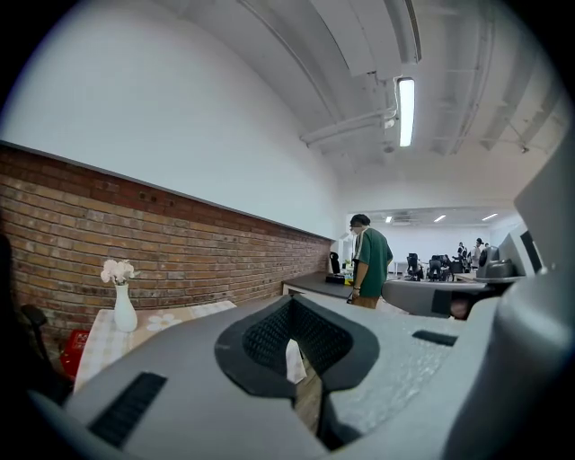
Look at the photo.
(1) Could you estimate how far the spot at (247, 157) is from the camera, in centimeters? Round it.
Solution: 108 cm
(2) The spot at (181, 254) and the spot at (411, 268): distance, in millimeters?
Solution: 6560 mm
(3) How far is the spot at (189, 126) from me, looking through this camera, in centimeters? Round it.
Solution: 66 cm
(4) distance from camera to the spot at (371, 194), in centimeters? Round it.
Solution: 287 cm
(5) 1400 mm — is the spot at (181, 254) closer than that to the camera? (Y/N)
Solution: Y
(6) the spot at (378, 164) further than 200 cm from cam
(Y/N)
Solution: Y
